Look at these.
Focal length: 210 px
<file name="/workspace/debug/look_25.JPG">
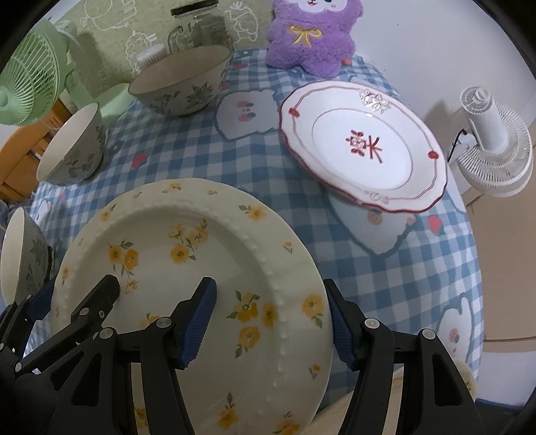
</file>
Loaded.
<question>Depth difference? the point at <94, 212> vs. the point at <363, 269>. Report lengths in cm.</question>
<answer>3.4 cm.</answer>
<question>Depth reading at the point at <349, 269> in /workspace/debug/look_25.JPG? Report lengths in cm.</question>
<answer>14.7 cm.</answer>
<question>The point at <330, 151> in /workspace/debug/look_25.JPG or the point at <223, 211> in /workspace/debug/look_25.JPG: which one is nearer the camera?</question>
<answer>The point at <223, 211> in /workspace/debug/look_25.JPG.</answer>
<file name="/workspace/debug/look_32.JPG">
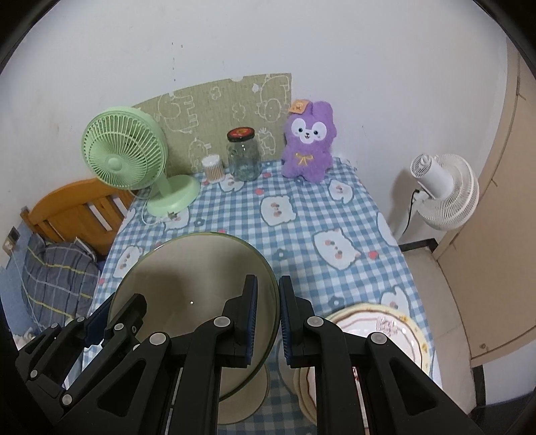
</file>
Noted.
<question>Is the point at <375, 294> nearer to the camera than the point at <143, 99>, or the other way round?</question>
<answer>The point at <375, 294>.</answer>
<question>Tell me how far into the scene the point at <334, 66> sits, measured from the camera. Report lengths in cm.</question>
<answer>40.2 cm.</answer>
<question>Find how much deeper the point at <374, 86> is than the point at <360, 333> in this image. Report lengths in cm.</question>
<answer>18.2 cm.</answer>
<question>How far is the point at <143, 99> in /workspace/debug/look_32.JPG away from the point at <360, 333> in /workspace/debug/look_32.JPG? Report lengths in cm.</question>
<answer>72.4 cm.</answer>
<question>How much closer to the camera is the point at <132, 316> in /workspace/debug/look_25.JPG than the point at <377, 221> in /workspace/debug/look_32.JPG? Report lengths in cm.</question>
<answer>30.9 cm.</answer>
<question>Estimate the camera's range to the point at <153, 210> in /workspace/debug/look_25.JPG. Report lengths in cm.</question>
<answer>12.5 cm.</answer>
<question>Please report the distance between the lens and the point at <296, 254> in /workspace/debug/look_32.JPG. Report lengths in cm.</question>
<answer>40.0 cm.</answer>
